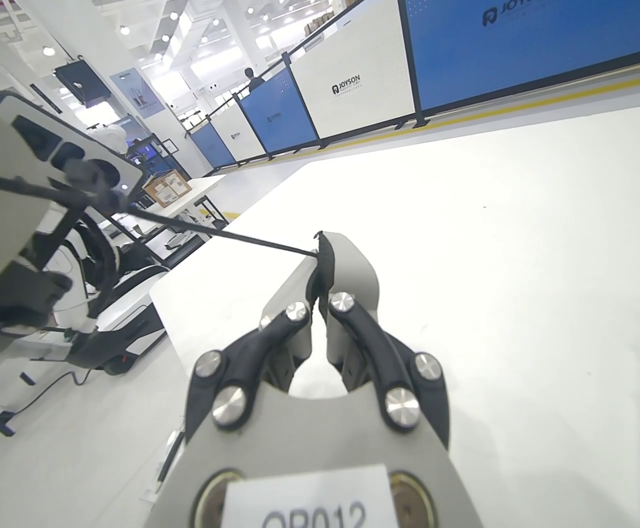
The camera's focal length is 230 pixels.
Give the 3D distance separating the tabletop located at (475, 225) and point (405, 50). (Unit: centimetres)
243.6 centimetres

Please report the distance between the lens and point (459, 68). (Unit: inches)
71.7 inches

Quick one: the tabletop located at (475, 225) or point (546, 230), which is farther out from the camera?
the tabletop located at (475, 225)

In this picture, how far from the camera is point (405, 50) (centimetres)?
195.0 centimetres

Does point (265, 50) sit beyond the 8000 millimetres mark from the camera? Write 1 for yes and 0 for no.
0

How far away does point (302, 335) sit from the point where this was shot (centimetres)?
7.9 centimetres

